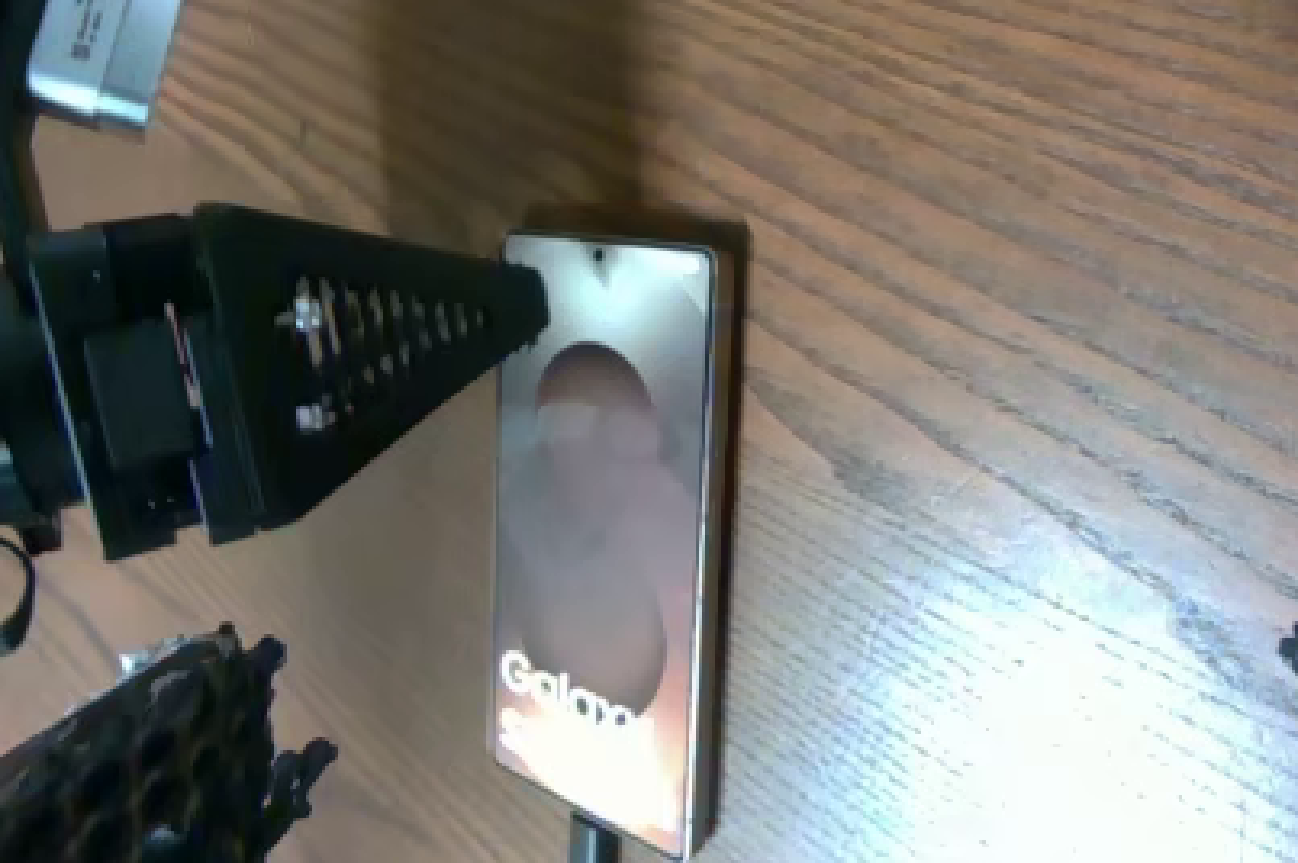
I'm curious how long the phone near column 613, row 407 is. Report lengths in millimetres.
162 mm

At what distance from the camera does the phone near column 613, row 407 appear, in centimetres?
27.6 cm

